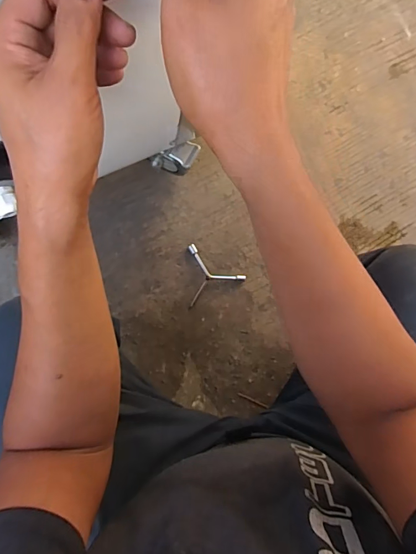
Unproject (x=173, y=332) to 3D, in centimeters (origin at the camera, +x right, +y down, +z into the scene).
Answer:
(-7.1, 11.3, 81.2)

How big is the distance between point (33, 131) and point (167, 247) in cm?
59.4

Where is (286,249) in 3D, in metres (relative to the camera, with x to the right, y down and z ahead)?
(0.050, -0.017, 0.252)

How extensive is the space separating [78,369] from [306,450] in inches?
11.04

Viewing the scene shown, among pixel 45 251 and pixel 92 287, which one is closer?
pixel 45 251

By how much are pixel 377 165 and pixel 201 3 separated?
0.798 m

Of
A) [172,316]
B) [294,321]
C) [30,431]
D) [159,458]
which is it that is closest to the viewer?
[294,321]

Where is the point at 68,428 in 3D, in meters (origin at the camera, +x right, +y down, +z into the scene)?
(-0.120, 0.130, 0.340)

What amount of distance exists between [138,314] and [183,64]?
0.640m

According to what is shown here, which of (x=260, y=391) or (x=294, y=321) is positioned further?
(x=260, y=391)

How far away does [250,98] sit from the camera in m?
0.200

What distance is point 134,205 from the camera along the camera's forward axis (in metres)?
0.798

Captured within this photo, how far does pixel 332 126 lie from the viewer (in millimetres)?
856

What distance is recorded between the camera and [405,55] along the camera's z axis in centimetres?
88.5

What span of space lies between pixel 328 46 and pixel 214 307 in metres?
0.608

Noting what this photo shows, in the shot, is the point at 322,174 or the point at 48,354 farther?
the point at 322,174

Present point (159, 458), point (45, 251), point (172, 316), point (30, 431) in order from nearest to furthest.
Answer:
1. point (45, 251)
2. point (30, 431)
3. point (159, 458)
4. point (172, 316)

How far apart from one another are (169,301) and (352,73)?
2.071 ft

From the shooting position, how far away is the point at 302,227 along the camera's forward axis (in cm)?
23.9

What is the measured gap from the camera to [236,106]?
0.201 metres

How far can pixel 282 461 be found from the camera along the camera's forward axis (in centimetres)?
41.7

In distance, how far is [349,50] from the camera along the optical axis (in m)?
0.863

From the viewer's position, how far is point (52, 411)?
0.324 m
